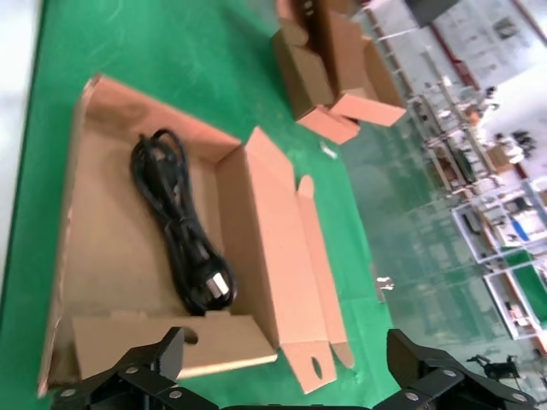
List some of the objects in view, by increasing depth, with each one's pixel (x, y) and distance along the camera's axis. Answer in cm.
1. open cardboard box: [114, 292], 27.2 cm
2. black power cable: [203, 280], 30.8 cm
3. open cardboard box: [335, 76], 60.1 cm
4. metal shelving rack: [484, 221], 433.9 cm

